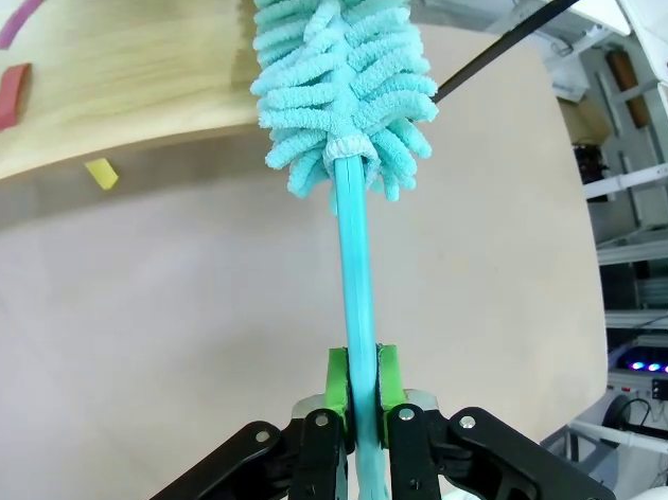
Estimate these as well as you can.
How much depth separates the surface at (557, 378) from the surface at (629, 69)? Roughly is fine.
roughly 5ft

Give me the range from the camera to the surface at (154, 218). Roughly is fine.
roughly 1ft

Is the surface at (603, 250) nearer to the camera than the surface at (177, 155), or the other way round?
the surface at (177, 155)

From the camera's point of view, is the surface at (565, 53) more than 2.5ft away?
yes

